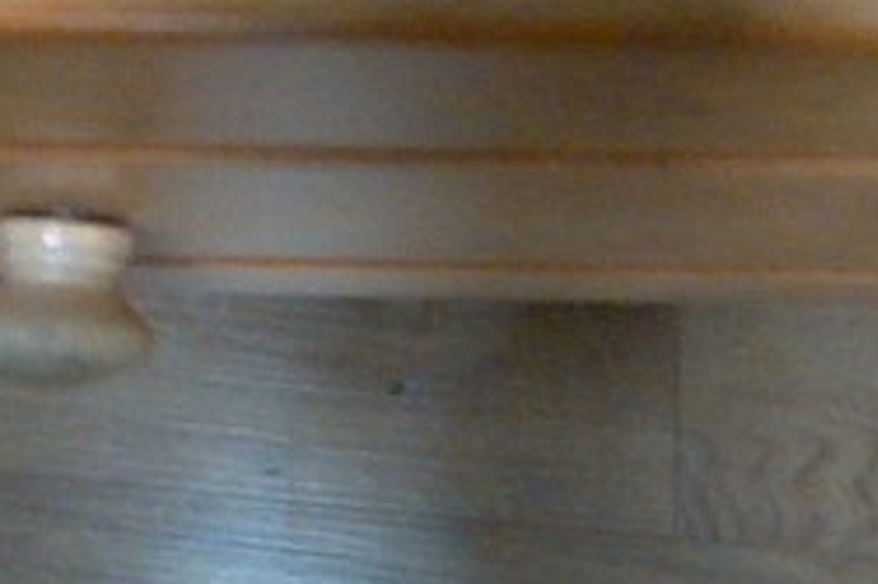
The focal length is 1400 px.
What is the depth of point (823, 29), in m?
0.107
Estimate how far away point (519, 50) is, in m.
0.111
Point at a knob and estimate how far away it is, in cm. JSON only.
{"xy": [54, 326], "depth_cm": 16.9}
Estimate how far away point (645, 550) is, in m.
0.477
